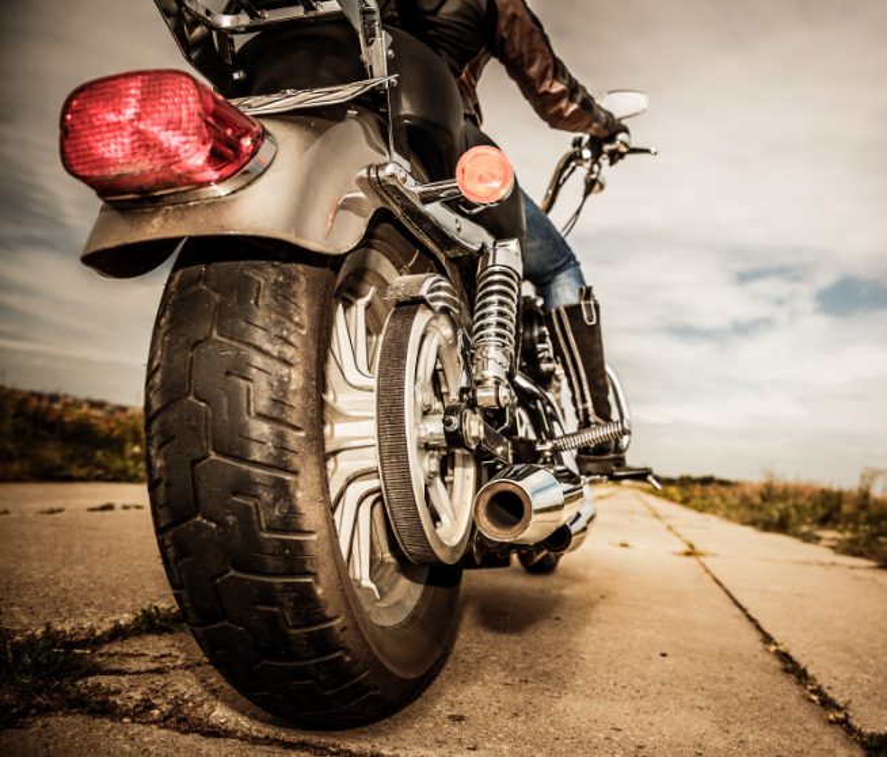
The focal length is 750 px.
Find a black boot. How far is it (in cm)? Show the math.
Position in the image: (586, 373)
Edge pixels: (581, 289), (604, 474)
Apparent size = sqrt((604 - 581)**2 + (474 - 289)**2) = 186 px
Actual size ~ 36.3 cm
Depth = focal length * actual size / apparent size = 750 * 36.3 / 186 = 146.4 cm
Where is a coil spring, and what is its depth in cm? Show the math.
Position in the image: (497, 309)
Edge pixels: (499, 266), (507, 362)
Apparent size = sqrt((507 - 499)**2 + (362 - 266)**2) = 96 px
Actual size ~ 13.7 cm
Depth = focal length * actual size / apparent size = 750 * 13.7 / 96 = 107.0 cm
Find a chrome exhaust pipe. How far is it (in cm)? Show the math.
Position in the image: (525, 505)
Edge pixels: (475, 514), (582, 494)
Apparent size = sqrt((582 - 475)**2 + (514 - 494)**2) = 109 px
Actual size ~ 14.1 cm
Depth = focal length * actual size / apparent size = 750 * 14.1 / 109 = 97.0 cm
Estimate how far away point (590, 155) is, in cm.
174.9
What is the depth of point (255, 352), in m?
0.78
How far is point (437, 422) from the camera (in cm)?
98.3
